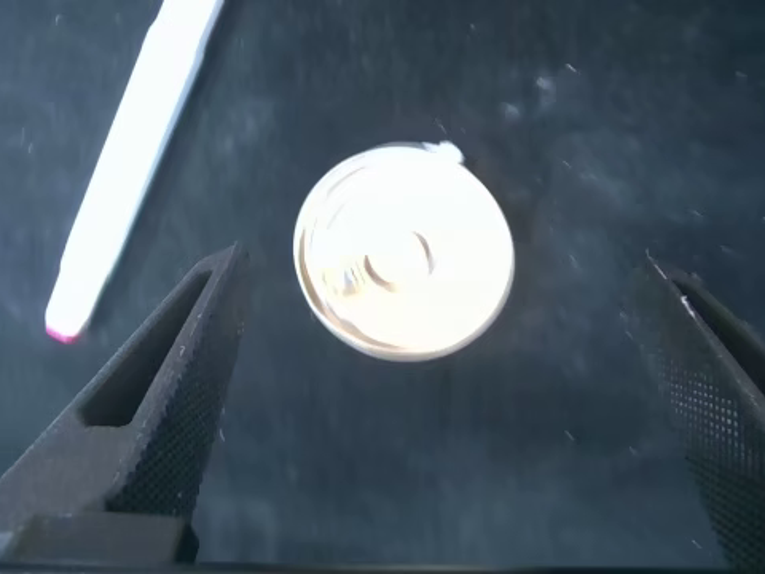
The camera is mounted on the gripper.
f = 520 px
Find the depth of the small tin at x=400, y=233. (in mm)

154 mm

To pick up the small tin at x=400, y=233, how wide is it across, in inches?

2.6 in

